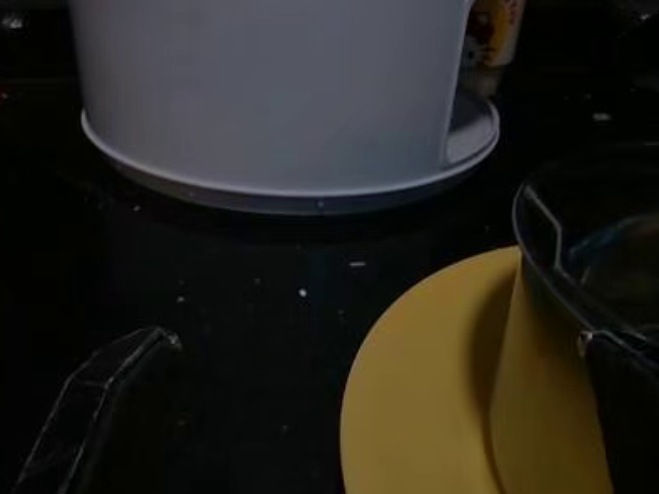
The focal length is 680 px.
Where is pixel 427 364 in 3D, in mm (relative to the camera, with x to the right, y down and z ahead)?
(28, 33, 189)

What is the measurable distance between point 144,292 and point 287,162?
0.267 ft

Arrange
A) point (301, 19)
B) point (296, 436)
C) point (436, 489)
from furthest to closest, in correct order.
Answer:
1. point (301, 19)
2. point (296, 436)
3. point (436, 489)

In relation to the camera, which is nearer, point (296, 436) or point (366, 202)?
point (296, 436)

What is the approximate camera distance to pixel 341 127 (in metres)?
0.29

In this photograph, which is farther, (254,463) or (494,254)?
(494,254)

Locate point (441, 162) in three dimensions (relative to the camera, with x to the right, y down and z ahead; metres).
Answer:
(0.052, -0.039, 0.320)

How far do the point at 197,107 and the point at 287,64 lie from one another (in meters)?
0.04

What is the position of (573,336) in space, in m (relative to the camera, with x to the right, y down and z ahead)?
(0.043, 0.016, 0.120)

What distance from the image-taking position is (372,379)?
0.18m

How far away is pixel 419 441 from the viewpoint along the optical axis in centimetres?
16.6

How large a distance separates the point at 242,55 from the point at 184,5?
0.03 metres

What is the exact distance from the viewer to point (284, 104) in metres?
0.28

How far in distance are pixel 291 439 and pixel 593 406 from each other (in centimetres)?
10.2

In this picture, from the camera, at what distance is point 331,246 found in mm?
292

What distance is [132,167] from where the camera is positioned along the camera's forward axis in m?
0.32

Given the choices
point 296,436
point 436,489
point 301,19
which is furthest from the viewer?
point 301,19

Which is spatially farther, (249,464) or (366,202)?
(366,202)

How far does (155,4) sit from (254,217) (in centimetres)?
9.6

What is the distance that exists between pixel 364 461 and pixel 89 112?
25.5 centimetres

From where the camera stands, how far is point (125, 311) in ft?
0.80

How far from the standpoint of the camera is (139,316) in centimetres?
24.3

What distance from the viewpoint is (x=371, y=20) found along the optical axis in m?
0.27
